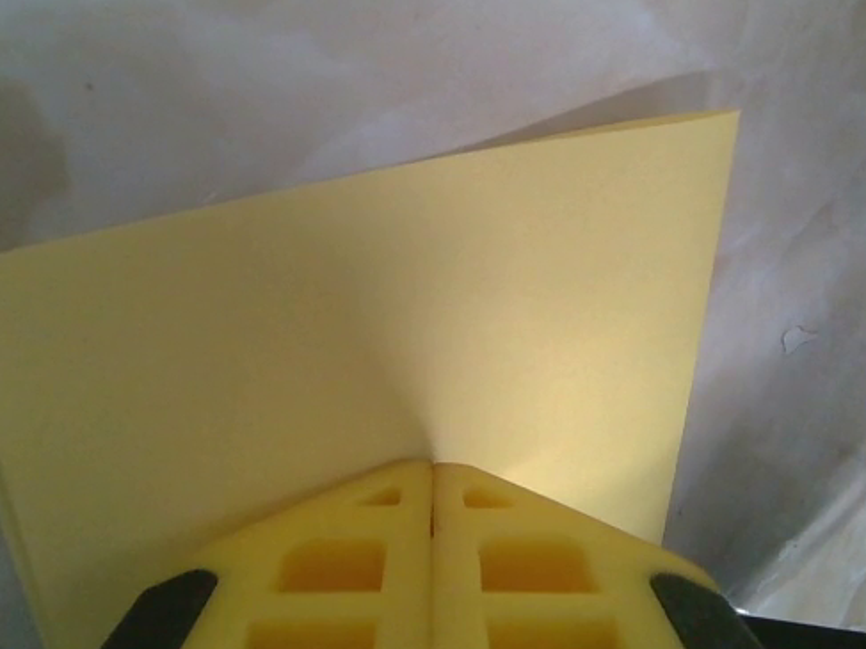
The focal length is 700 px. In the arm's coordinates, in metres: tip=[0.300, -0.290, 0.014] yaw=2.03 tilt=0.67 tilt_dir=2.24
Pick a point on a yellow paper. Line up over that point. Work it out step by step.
Yellow paper: pixel (491, 310)
Going straight down, the gripper lands at: (426, 495)
Error right in the image ~ 0.008 m
Error up in the image ~ 0.026 m
Image right, in the arm's axes = (cos(yaw), sin(yaw)) = (cos(2.03), sin(2.03)) = (-0.443, 0.896)
Image up, in the arm's axes = (-sin(yaw), cos(yaw)) = (-0.896, -0.443)
Move = error right * image right + error up * image up = 0.008 * (-0.443, 0.896) + 0.026 * (-0.896, -0.443) = (-0.027, -0.004) m
Target = tip + move = (0.300, -0.290) + (-0.027, -0.004) = (0.273, -0.294) m
Length of the move = sqrt((-0.027)**2 + (-0.004)**2) = 0.027 m
Lined up already (within 0.02 m)? 0.027 >= 0.02, so no
